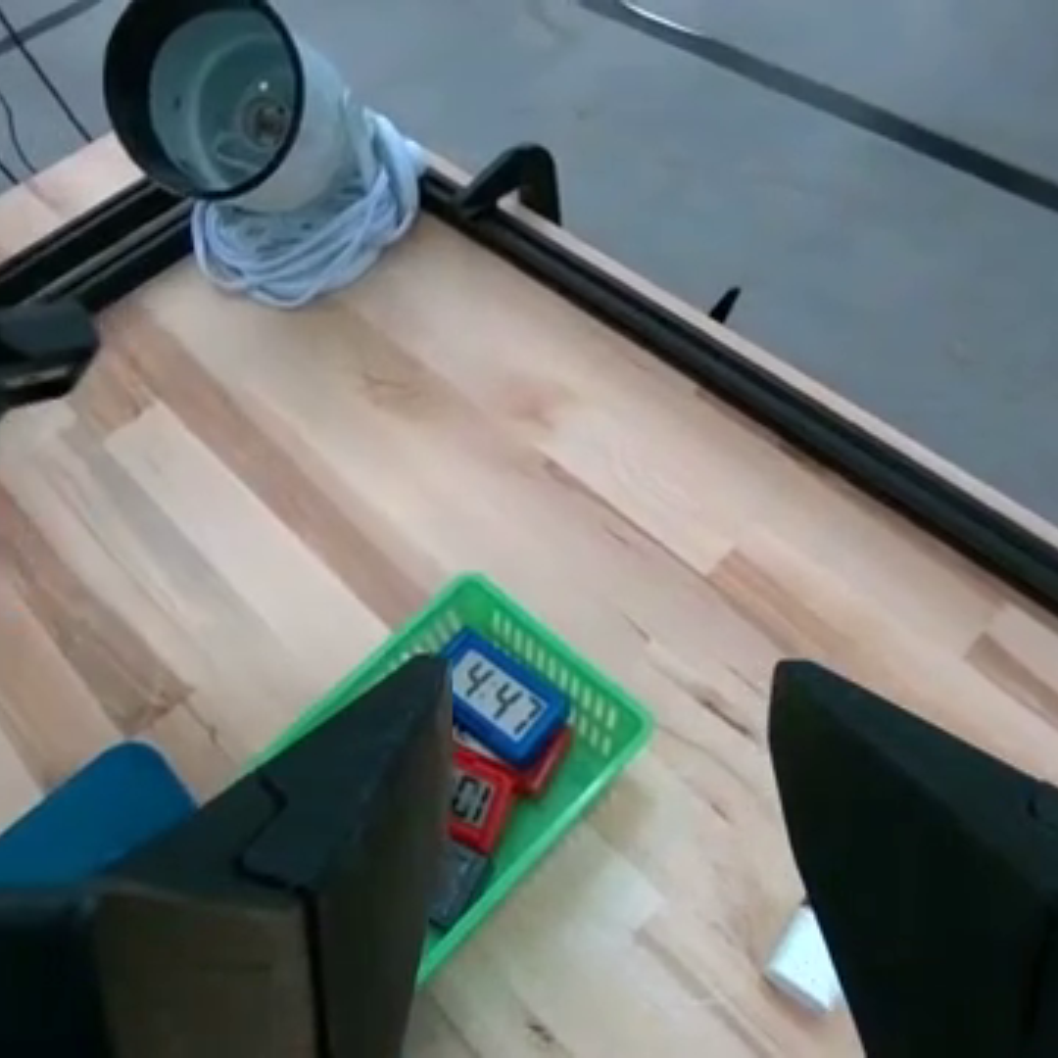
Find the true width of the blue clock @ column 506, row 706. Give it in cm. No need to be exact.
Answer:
4 cm
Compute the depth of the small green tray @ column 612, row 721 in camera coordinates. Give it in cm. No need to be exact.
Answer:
41 cm
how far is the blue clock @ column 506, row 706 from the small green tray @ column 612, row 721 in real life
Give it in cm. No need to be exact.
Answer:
5 cm
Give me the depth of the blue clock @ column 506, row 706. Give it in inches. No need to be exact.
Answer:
17 in
